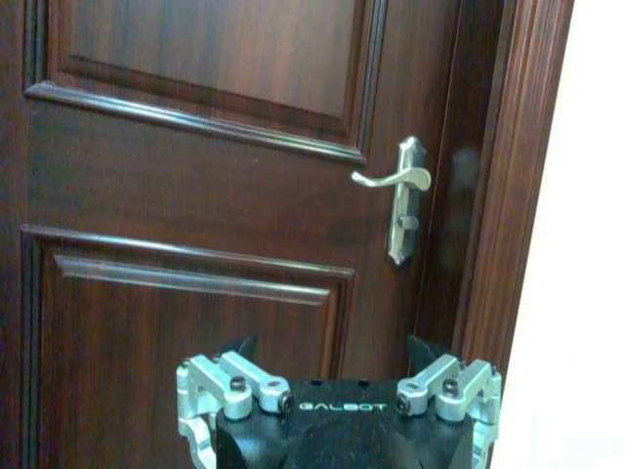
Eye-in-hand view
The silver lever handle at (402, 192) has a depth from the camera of 460 mm.
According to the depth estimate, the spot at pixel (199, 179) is 424 mm from the camera.
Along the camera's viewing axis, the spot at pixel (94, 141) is 398 mm out.
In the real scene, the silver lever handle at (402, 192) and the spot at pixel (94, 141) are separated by 410 mm, point to point.
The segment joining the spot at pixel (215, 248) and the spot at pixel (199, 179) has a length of 73 mm.
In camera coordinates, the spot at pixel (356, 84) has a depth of 443 mm.
